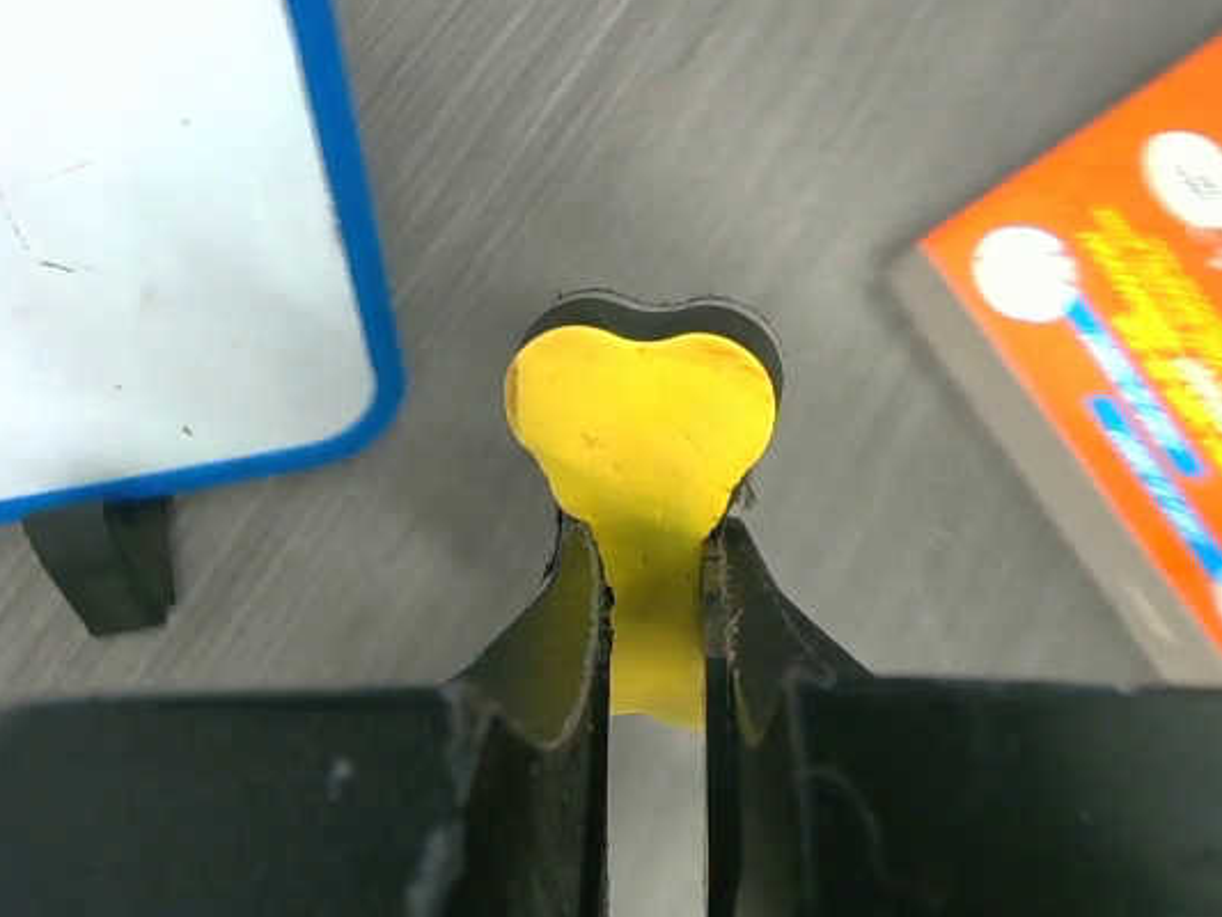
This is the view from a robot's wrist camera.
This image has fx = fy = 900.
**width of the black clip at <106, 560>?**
2.3 cm

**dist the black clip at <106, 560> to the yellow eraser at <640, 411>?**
11.2 cm

